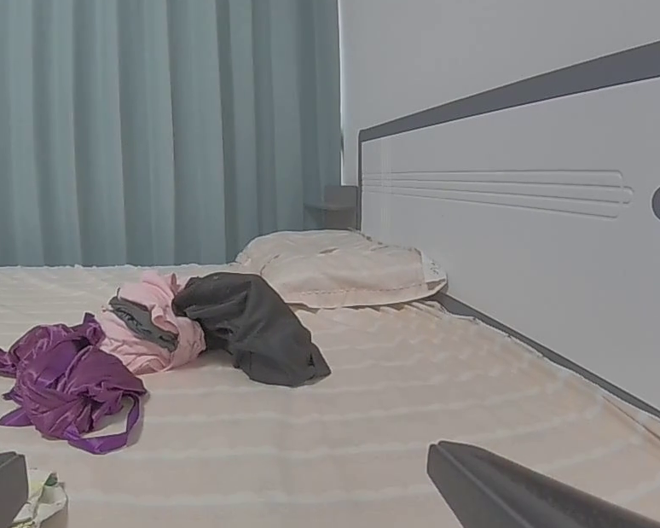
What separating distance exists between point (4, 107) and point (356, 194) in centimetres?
149.3

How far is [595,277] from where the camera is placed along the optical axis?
1.979 ft

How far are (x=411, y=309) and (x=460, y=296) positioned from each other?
0.359ft

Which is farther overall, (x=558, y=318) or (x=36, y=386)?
(x=558, y=318)

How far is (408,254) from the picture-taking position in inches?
43.16

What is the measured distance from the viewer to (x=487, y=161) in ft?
2.782

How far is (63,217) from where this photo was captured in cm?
157.0

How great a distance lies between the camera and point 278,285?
956 mm

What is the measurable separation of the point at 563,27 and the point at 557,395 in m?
0.530

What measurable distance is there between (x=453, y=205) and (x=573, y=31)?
0.458 m

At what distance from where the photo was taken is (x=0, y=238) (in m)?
1.508

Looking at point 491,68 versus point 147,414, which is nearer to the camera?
point 147,414

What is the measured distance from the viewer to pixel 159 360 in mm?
644

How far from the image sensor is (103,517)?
12.95 inches

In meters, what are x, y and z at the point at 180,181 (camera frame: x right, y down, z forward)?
(-0.593, -0.332, 1.684)

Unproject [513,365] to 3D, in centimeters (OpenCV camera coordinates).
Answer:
(30.1, 16.2, 71.3)

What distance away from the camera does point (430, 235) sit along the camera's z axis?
3.615 ft

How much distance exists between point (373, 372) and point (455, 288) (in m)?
0.377

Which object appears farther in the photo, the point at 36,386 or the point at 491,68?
the point at 491,68

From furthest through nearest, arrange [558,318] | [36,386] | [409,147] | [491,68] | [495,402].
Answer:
1. [409,147]
2. [491,68]
3. [558,318]
4. [495,402]
5. [36,386]

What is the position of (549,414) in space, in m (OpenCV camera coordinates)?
(0.292, 0.193, 0.559)

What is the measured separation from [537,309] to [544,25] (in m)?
0.455

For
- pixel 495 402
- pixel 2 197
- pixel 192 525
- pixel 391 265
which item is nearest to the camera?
pixel 192 525
